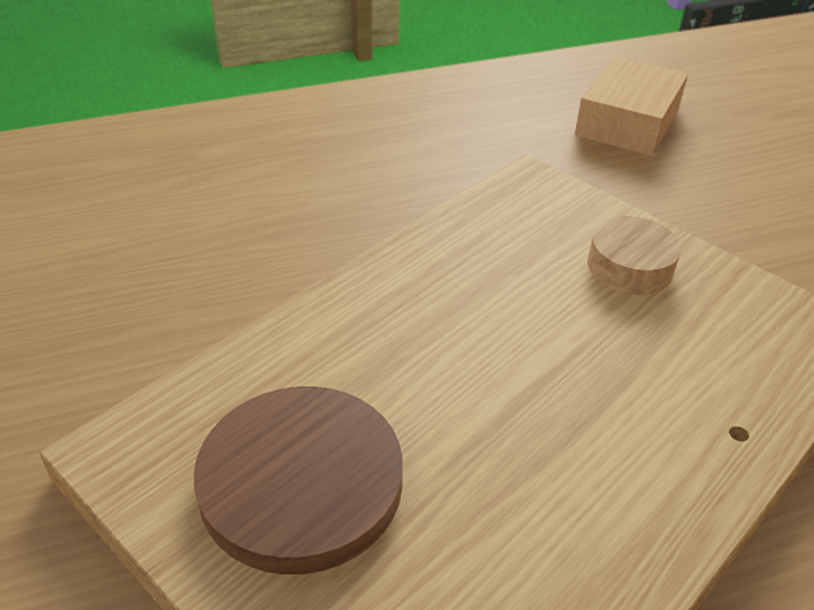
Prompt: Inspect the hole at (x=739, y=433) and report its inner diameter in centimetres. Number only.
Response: 0.6

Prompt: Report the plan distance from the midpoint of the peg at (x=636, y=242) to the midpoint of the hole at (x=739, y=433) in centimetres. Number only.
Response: 7.6

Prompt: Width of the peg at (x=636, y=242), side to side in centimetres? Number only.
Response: 3.0

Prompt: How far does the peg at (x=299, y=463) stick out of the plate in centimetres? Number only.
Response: 0.8

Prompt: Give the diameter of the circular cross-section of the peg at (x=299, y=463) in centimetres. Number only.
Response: 5.4

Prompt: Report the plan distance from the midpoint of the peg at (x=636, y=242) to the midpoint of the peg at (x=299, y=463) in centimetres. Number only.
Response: 14.2

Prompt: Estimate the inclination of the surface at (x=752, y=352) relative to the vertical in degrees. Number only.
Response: 90

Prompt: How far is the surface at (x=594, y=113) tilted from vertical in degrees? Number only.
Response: 0

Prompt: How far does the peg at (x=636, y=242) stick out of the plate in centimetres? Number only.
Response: 1.1

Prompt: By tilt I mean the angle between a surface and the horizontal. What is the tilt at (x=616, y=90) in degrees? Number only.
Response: 0

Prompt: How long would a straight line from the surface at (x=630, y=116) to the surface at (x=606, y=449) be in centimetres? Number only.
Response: 18.6

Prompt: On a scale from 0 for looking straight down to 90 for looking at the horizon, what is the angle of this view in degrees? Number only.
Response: 47

